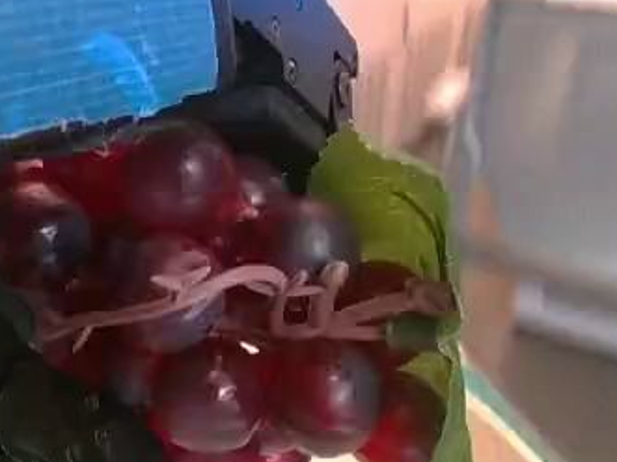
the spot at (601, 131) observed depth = 97.0cm
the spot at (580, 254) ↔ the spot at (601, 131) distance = 17.4cm
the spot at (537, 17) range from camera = 93.4cm
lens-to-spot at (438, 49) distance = 218.7cm
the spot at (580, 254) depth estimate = 104.5cm
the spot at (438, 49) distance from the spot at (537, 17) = 128.4cm
